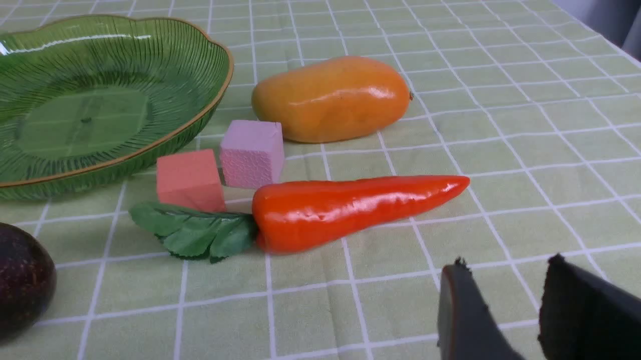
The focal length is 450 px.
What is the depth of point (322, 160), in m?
0.35
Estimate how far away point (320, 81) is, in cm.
34.2
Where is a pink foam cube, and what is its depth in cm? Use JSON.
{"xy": [188, 180], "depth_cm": 28.2}
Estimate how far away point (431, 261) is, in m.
0.28
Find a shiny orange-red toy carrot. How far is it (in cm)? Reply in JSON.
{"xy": [350, 210], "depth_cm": 27.6}
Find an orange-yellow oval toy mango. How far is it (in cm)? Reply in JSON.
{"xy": [330, 98], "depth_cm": 33.7}
